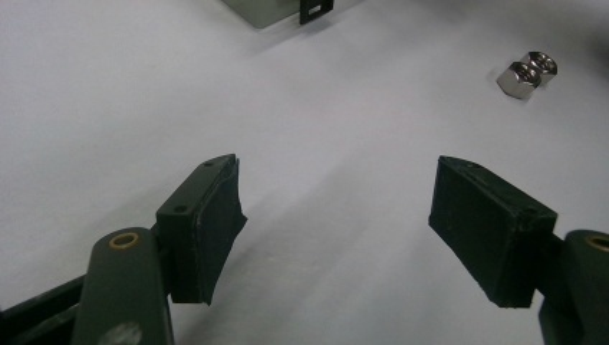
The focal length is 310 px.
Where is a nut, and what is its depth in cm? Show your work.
Pixel: (519, 81)
Edges: (506, 94), (532, 67)
Span in the image = √((532 − 506)² + (94 − 67)²) = 37 px
True span ≈ 2.4 cm
Depth = focal length × true span / span in the image = 310 × 2.4 / 37 = 20.1 cm
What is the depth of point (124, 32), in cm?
15.8
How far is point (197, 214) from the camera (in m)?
0.068
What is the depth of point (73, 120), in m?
0.129
